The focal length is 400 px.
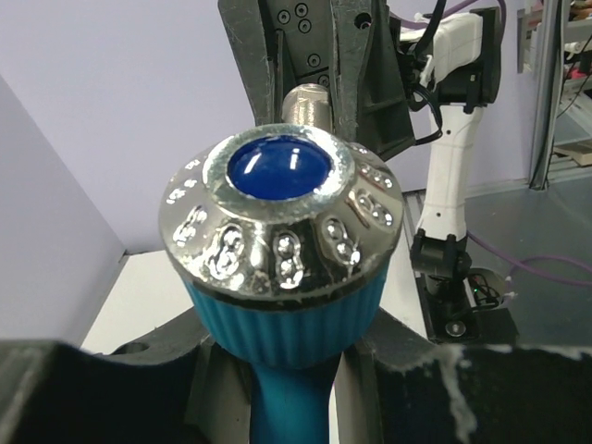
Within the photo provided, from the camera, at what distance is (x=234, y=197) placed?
0.065 metres

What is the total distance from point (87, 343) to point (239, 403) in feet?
2.916

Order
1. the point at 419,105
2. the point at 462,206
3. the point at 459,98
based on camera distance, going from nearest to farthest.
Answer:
1. the point at 419,105
2. the point at 459,98
3. the point at 462,206

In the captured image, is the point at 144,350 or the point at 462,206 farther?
the point at 462,206

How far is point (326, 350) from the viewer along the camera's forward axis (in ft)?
0.232

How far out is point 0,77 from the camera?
81.5cm

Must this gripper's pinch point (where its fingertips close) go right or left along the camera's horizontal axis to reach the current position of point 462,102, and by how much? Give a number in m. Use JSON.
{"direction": "right", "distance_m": 0.221}

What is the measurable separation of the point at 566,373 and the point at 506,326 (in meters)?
0.676

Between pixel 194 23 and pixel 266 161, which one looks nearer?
pixel 266 161

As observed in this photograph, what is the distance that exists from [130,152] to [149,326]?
38.8cm

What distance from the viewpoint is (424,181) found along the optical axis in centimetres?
91.2

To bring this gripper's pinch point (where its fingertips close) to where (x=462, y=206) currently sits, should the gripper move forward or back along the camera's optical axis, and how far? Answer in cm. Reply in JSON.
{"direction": "forward", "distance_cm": 43.3}

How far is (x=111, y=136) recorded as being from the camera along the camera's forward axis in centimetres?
89.7

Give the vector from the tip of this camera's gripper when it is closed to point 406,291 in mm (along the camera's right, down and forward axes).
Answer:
(201, 109, 574)

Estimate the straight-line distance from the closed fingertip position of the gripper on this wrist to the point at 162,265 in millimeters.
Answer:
902

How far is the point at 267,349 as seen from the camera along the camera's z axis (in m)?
0.067

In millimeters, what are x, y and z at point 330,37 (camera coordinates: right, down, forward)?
(16, -85, 184)

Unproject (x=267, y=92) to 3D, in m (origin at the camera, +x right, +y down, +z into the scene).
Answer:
(-0.012, -0.057, 0.180)

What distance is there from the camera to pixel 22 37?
30.55 inches

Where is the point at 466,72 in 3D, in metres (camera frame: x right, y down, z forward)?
(0.218, -0.191, 0.504)

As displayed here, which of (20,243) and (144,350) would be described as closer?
(144,350)

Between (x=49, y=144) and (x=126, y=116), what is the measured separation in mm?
200

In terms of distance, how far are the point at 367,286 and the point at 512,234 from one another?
0.804 m

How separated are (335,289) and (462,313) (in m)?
0.661

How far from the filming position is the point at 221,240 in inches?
2.41

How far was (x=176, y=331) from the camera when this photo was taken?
0.275 ft

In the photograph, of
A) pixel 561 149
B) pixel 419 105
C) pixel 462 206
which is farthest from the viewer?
pixel 561 149
